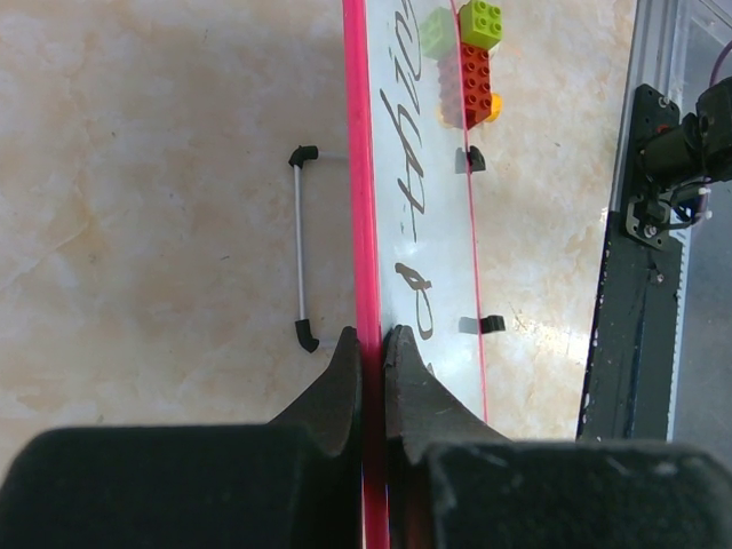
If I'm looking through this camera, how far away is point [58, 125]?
32.7cm.
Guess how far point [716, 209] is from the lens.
60.6cm.
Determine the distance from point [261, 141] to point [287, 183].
3.8cm.
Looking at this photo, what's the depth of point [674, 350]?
53.3cm.
